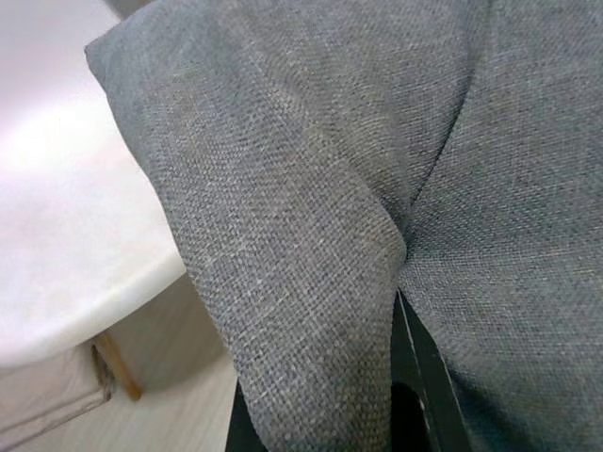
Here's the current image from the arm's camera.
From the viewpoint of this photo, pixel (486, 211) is 3.4 in away.
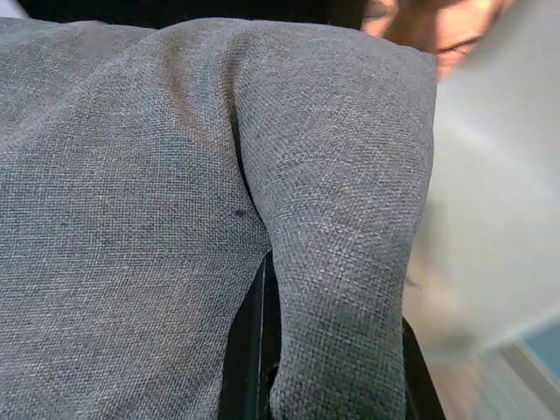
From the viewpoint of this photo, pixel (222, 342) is 3.6 in away.
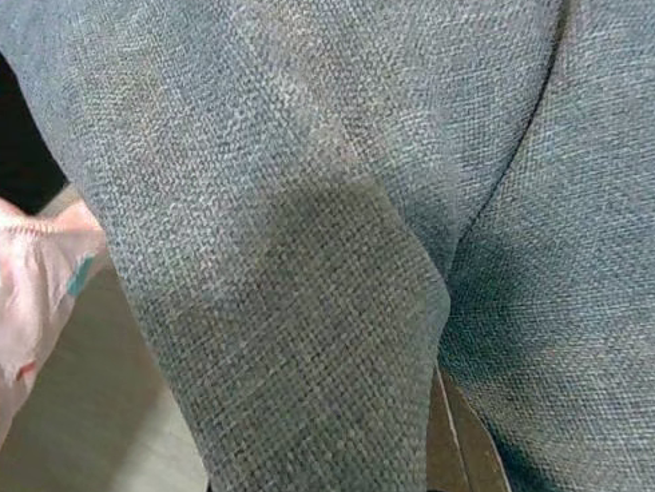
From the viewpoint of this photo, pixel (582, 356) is 3.5 in away.
